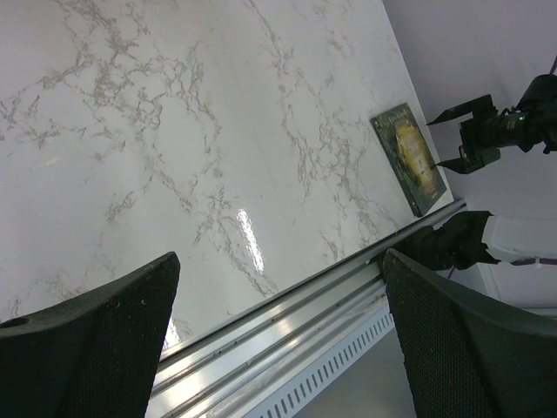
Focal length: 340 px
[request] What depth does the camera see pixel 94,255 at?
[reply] 0.321 m
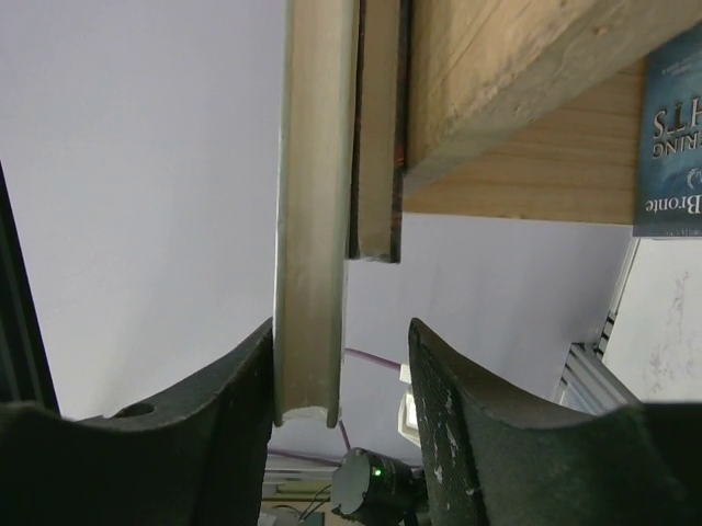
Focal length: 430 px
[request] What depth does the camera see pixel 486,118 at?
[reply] 0.083 m
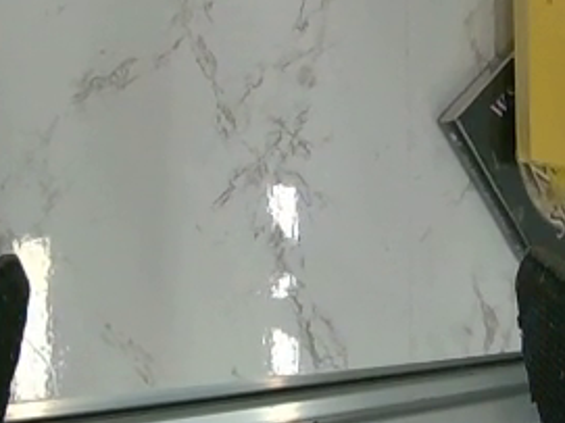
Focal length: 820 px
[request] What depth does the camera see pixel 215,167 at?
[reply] 0.434 m
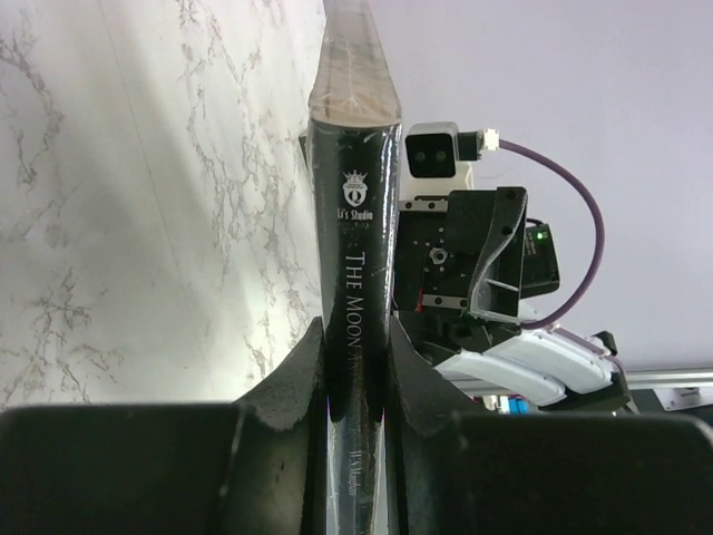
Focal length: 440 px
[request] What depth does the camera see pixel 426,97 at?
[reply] 0.751 m
